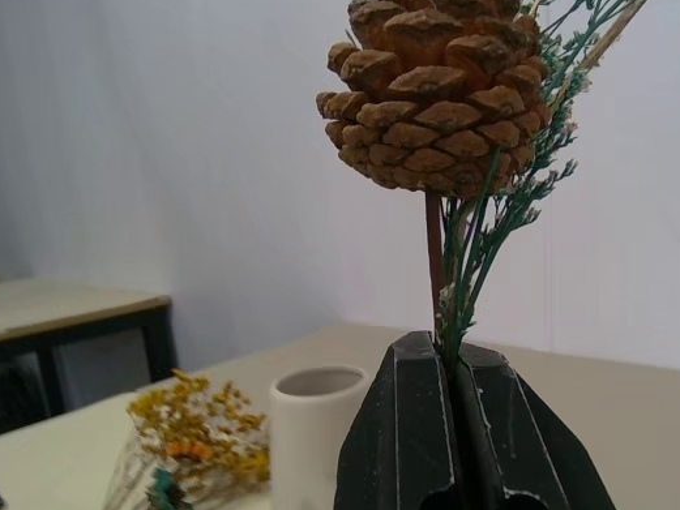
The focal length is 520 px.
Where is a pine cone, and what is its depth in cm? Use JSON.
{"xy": [445, 77], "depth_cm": 8.3}
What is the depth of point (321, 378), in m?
0.30
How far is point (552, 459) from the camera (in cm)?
6.5
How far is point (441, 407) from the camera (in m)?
0.07
